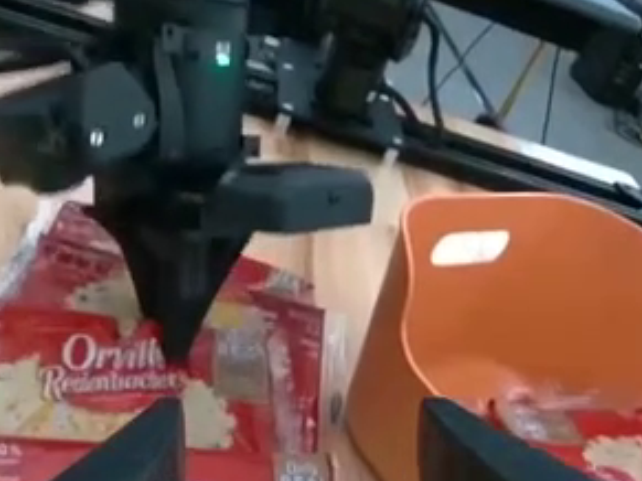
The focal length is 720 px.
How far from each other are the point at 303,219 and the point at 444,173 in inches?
18.78

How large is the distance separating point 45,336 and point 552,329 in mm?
297

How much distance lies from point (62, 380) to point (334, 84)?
451mm

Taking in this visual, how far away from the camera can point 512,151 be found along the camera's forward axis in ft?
2.668

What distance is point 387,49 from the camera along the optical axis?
0.654 metres

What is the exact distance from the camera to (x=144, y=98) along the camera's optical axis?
0.863ft

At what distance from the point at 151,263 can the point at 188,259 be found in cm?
2.1

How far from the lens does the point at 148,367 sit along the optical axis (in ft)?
1.019

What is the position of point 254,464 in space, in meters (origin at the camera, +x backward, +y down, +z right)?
(-0.300, 0.097, -0.029)

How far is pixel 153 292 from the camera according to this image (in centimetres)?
31.4

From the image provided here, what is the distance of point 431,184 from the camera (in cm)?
69.2

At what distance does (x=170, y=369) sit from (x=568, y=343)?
0.248m

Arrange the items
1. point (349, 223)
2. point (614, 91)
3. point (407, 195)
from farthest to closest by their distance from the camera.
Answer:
point (614, 91) → point (407, 195) → point (349, 223)

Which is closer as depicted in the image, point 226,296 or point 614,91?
point 226,296

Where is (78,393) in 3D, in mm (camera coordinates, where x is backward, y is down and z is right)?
(-288, 65, -103)

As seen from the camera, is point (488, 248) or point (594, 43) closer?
point (488, 248)

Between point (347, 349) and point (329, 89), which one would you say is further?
point (329, 89)

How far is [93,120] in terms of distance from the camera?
24.1 centimetres

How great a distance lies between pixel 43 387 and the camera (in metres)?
0.284

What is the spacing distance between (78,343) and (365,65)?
1.458 feet

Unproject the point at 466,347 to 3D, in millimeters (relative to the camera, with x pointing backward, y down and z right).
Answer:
(-449, 67, 88)

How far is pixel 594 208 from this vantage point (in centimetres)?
42.6

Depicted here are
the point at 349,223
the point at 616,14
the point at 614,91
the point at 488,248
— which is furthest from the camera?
the point at 614,91
